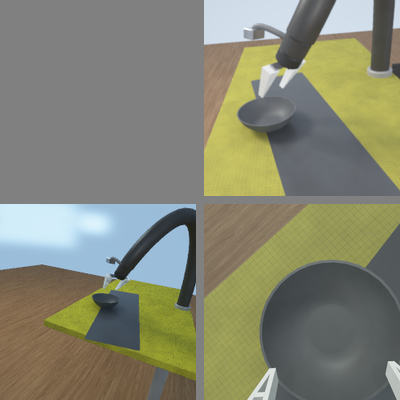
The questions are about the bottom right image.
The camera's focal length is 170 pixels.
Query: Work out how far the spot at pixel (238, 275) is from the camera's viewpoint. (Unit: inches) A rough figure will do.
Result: That's 10 in.
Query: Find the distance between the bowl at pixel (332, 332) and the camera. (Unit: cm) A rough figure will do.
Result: It's about 22 cm away.
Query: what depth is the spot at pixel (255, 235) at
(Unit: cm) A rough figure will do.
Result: It's 126 cm away.
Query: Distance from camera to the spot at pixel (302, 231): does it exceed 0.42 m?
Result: No.
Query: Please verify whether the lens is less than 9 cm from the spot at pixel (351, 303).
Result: No.
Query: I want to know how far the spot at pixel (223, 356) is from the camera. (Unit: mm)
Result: It's about 254 mm away.
